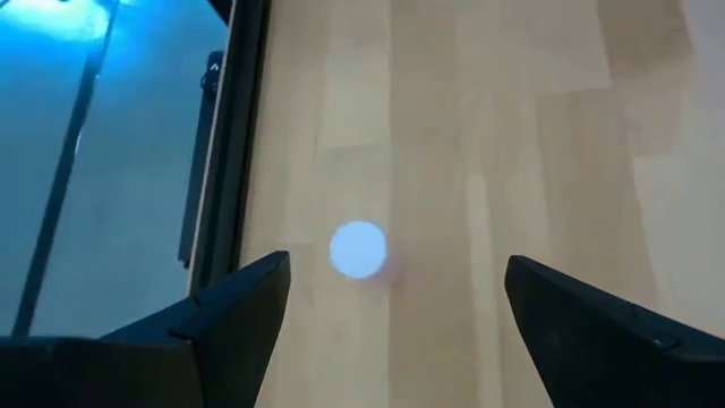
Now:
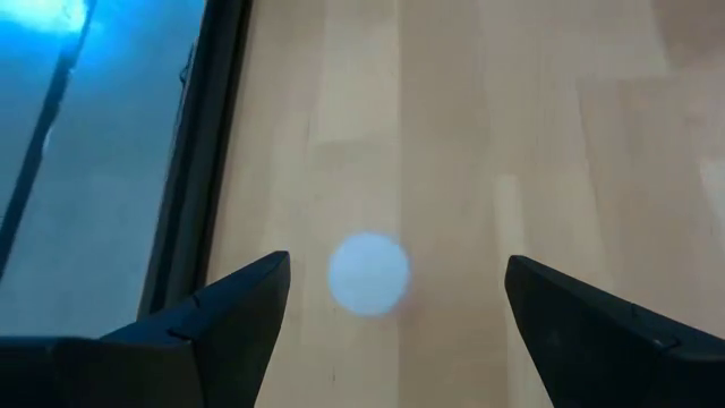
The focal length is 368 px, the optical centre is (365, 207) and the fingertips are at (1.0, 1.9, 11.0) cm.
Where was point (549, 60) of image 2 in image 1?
[513, 75]
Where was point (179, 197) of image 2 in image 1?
[216, 195]
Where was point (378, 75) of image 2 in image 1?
[374, 88]
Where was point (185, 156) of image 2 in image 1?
[219, 160]
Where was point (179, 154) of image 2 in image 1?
[215, 158]
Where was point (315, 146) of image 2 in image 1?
[322, 149]
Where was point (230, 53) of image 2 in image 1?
[252, 69]
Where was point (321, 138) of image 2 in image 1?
[326, 142]
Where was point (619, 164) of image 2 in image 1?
[565, 166]
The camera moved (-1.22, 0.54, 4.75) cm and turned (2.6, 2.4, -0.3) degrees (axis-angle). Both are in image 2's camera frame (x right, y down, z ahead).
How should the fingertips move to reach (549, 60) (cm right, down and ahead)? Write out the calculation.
In image 1: (513, 75)
Lens distortion: small
With the camera's turn undone = (513, 75) rotated by (-2.6, -2.4, 0.3) degrees = (494, 96)
Shift in x = 494 - 549 = -55 px
Pixels from centre = 494 - 365 = 129 px
Depth = (focal length * move right - pixels from centre * move ahead) / shift = (368 * (-1.22) - 129 * 4.75) / (-55) = (-448.96 - 612.75) / (-55) = -1061.71 / (-55) = 19.3 cm
Right of the camera: about 9.8 cm
Down from the camera: about -7.8 cm
Offset = (right, down, depth) - fingertips = (9.8, -7.8, 19.3) - (1.0, 1.9, 11.0) = (8.8, -9.7, 8.3) cm
Between the fingers? no
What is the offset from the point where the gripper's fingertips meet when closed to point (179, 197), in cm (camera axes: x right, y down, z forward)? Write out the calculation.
In image 1: (216, 195)
Lens distortion: small
With the camera's turn undone = (216, 195) rotated by (-2.6, -2.4, 0.3) degrees = (198, 211)
Shift in x = 198 - 179 = 19 px
Pixels from centre = 198 - 365 = -167 px
Depth = (focal length * move right - pixels from centre * move ahead) / shift = (368 * (-1.22) - (-167) * 4.75) / 19 = (-448.96 - (-793.25)) / 19 = 344.29 / 19 = 18.1 cm
Right of the camera = (x - centre x) * depth / focal length = (179 - 365) * 18.1 / 368 = -9.1 cm
Down from the camera = (y - centre y) * depth / focal length = (197 - 207) * 18.1 / 368 = -0.5 cm
Offset = (right, down, depth) - fingertips = (-9.1, -0.5, 18.1) - (1.0, 1.9, 11.0) = (-10.1, -2.4, 7.1) cm
Between the fingers? no
